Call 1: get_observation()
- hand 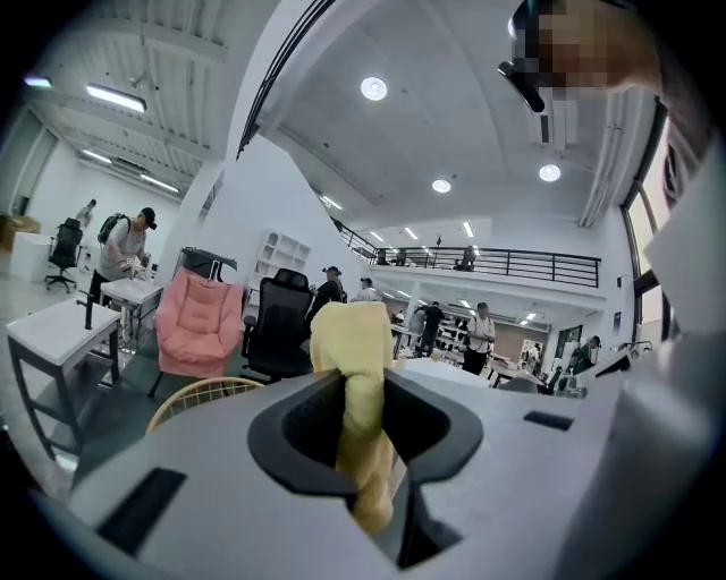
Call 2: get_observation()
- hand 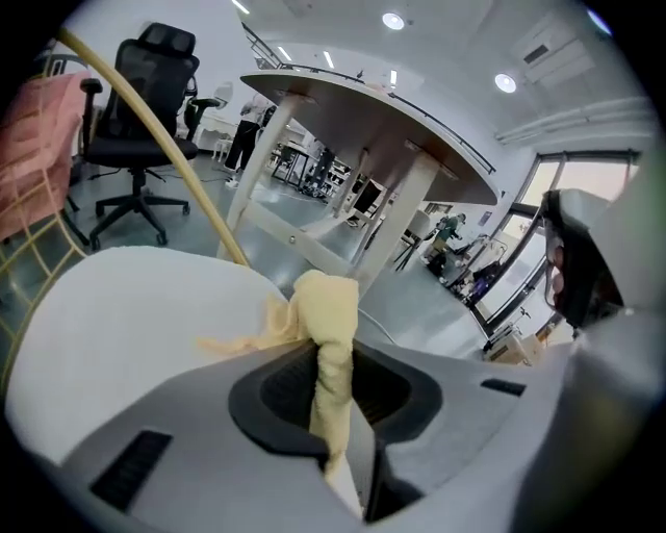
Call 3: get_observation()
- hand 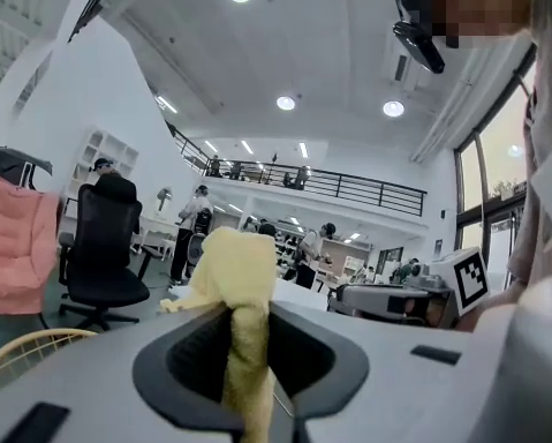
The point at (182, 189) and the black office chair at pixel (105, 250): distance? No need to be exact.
11 feet
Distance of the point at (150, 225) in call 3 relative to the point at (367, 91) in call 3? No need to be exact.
23 feet
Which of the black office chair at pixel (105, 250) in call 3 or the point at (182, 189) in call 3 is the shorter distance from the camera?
the black office chair at pixel (105, 250) in call 3
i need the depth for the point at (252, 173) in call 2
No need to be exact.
1 foot
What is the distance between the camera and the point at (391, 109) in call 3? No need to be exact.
12 feet
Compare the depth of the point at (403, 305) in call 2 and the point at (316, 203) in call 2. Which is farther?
the point at (316, 203) in call 2
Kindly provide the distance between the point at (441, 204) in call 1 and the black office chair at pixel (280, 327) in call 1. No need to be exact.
23 feet
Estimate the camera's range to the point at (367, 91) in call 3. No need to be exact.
14 feet
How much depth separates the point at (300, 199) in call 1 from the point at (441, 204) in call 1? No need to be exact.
8 feet
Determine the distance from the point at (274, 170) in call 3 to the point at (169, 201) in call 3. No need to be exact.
13 feet
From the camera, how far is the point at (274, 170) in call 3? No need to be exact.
21 feet
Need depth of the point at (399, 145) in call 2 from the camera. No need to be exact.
1 foot
